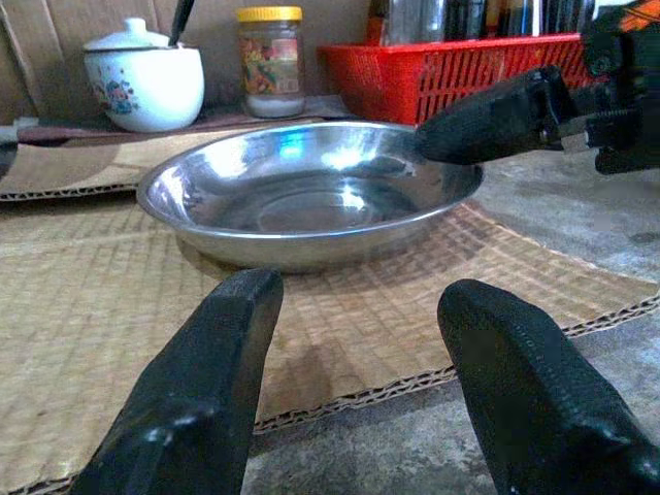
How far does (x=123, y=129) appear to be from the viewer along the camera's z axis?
0.45 meters

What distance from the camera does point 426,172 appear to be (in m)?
0.23

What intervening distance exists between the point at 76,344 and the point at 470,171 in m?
0.17

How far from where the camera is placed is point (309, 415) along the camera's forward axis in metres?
0.10

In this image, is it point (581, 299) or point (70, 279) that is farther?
point (70, 279)

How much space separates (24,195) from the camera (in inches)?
9.13

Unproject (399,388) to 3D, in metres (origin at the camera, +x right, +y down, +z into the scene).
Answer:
(0.017, 0.036, 0.107)

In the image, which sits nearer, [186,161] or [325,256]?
[325,256]

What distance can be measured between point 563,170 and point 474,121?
0.14 meters

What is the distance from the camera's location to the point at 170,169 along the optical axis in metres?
0.21

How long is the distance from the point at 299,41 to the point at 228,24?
0.348 ft

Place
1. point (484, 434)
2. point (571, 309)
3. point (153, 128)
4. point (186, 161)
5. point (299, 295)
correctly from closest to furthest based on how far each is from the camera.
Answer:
1. point (484, 434)
2. point (571, 309)
3. point (299, 295)
4. point (186, 161)
5. point (153, 128)

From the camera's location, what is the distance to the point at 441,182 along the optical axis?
210 millimetres

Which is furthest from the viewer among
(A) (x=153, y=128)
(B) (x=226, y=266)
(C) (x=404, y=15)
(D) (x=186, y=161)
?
(A) (x=153, y=128)

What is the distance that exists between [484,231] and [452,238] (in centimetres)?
1.7

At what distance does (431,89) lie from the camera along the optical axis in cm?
38.7

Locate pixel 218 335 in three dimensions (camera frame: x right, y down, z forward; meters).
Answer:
(-0.019, 0.015, 0.070)

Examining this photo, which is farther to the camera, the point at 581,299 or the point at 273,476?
the point at 581,299

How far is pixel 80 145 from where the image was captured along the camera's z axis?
39.3 centimetres

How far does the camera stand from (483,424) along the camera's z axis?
0.287 ft

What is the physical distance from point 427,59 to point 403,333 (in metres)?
0.31

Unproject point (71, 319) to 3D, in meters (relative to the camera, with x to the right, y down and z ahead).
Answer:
(-0.090, 0.025, 0.143)

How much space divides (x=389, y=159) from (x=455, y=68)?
18.9cm
